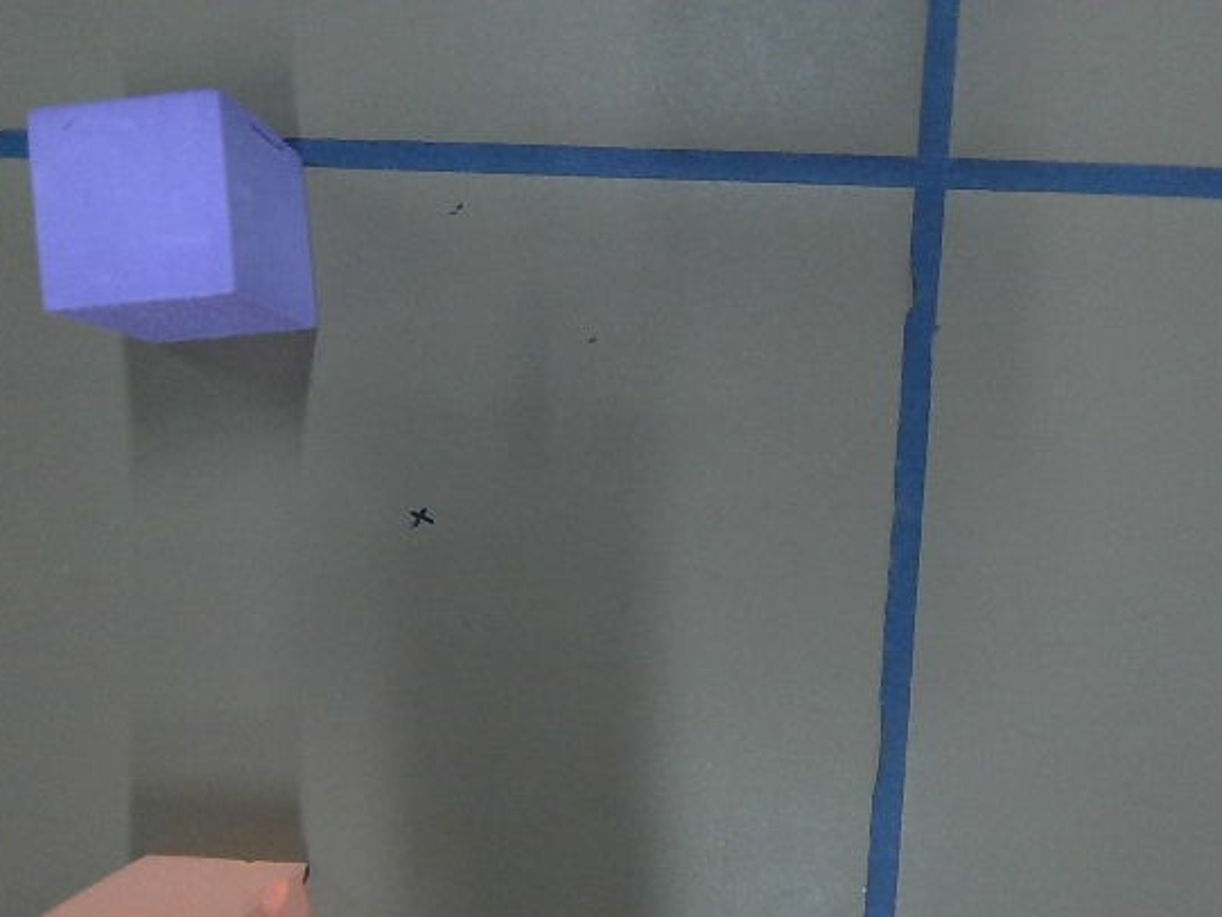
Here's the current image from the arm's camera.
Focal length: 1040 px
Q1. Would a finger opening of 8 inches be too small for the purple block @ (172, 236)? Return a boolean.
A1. False

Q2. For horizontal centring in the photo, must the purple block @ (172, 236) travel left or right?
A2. Right

